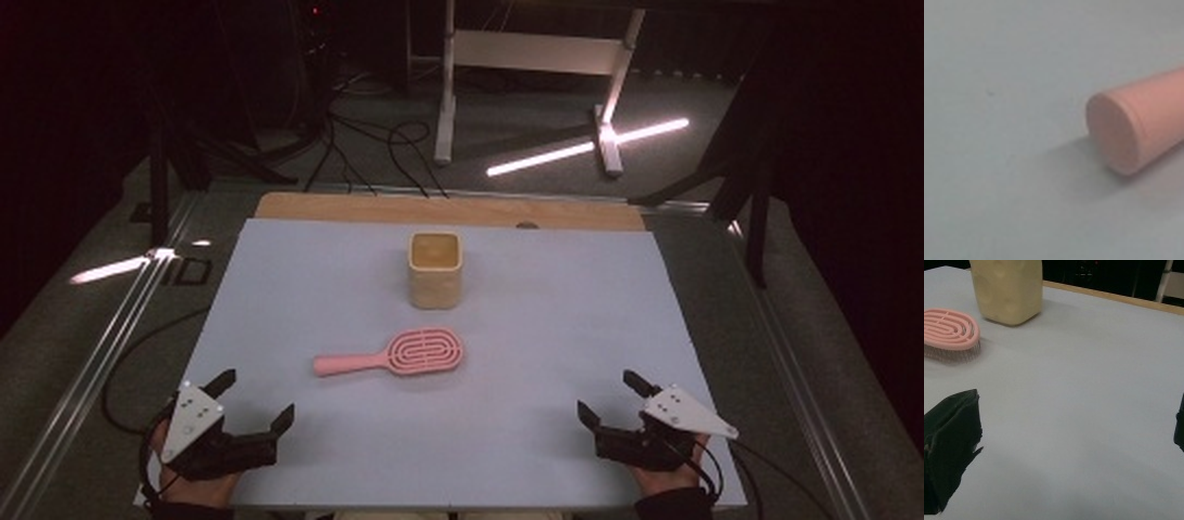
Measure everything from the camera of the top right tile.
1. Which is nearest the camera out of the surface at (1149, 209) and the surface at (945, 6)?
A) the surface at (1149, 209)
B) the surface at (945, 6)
A
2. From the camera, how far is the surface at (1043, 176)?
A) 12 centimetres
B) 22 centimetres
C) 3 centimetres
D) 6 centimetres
B
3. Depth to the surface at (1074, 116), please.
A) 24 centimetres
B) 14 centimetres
A
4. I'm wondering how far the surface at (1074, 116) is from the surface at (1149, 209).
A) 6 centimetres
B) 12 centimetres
A
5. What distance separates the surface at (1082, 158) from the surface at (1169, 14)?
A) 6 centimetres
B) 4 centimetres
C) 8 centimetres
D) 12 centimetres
D
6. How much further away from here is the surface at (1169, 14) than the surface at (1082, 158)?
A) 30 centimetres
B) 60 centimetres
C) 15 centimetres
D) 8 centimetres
D
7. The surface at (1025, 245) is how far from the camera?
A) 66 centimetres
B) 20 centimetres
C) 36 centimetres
B
